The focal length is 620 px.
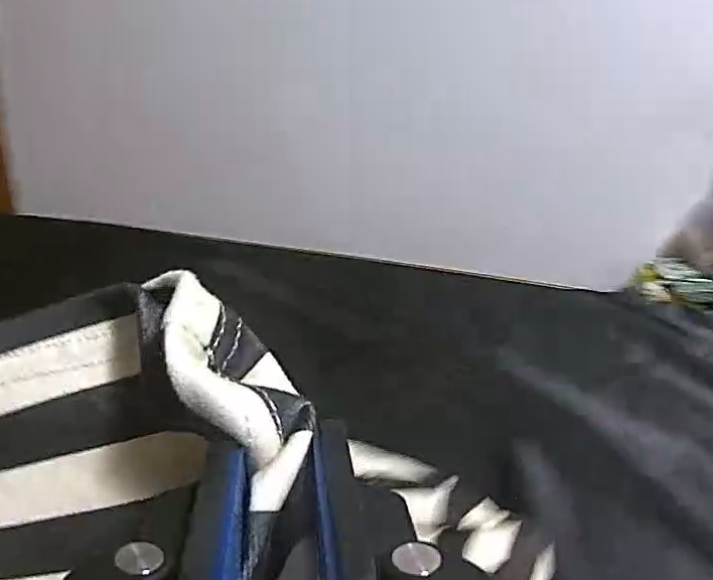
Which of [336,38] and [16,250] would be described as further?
[336,38]

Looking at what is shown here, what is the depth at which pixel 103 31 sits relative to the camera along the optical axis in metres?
1.51

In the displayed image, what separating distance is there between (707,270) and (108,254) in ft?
4.62

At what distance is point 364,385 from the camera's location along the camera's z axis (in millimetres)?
350

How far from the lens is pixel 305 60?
1480 millimetres

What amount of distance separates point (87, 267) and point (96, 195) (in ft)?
4.90

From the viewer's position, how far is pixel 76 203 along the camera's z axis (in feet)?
5.97

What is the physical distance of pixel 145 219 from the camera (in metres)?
1.80

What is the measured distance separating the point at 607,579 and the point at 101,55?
173.8 cm

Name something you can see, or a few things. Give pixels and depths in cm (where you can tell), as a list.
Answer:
- striped garment (26,434)
- dark bed (621,374): 36.6 cm

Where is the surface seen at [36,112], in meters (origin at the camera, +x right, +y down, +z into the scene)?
(-0.971, -0.551, 1.676)

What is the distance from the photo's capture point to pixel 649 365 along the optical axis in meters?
0.37

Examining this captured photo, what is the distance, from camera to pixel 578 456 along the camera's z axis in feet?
1.00

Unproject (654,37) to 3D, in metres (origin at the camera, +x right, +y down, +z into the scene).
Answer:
(0.732, -0.590, 1.286)

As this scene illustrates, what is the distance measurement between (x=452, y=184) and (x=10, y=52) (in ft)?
4.47

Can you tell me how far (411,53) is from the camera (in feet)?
4.68

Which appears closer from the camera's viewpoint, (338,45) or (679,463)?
(679,463)
